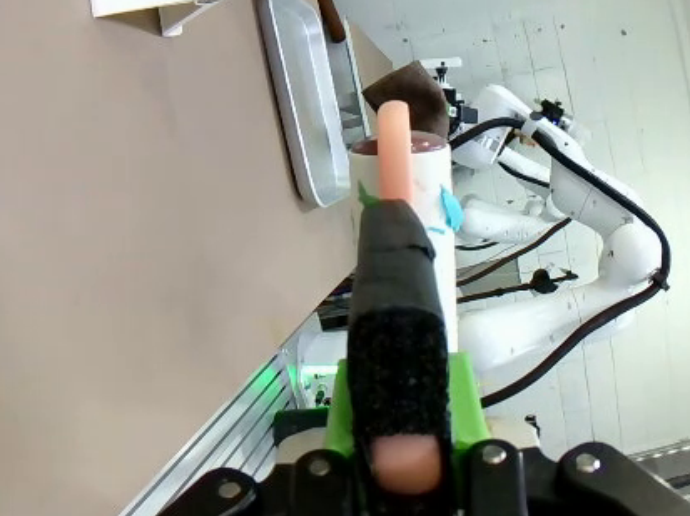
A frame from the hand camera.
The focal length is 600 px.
Going straight from the table near <27, 227> to pixel <211, 104> covers 34 centimeters.
In camera coordinates, pixel <430, 463> has a depth of 11 centimeters.
A string stretched from pixel <84, 329> to pixel <142, 383> would measure 8 centimeters.
The table near <27, 227> has a depth from the camera of 34 centimeters.
From the viewpoint, pixel <211, 104> is farther than pixel <142, 383> by approximately 20 centimeters.
Measured from the camera, pixel <248, 174> is 71 centimeters away.
The vector from pixel <246, 104> to pixel <248, 174> has a length of 10 centimeters.
As the crow flies, pixel <430, 463> to pixel <246, 94> is 70 centimeters.
